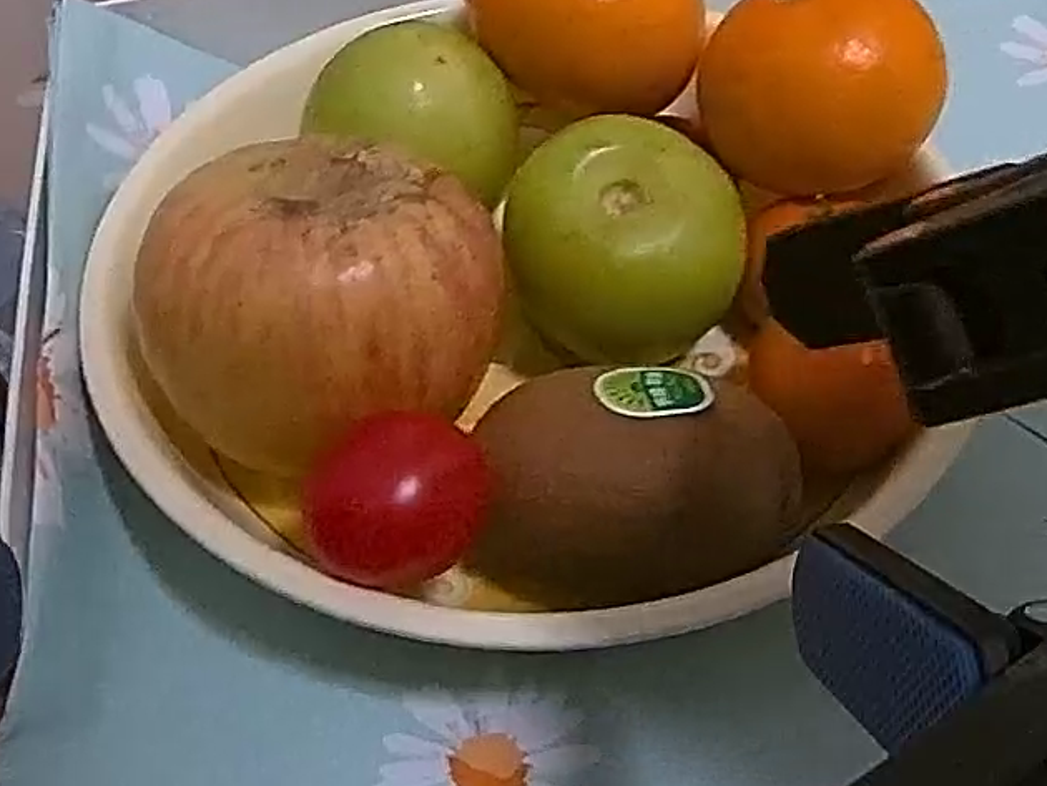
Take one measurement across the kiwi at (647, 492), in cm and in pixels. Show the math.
Physical span ~ 5.4 cm
Endpoints: (494, 483), (797, 502)
Span in the image = sqrt((797 - 494)**2 + (502 - 483)**2) = 304 px
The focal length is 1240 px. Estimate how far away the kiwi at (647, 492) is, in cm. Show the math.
Distance = focal length * physical span / span in the image = 1240 * 5.4 / 304 = 22.0 cm
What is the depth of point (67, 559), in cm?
22.5
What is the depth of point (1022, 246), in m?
0.11
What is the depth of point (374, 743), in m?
0.22
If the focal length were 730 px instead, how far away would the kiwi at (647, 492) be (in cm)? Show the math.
Distance = focal length * physical span / span in the image = 730 * 5.4 / 304 = 13.0 cm
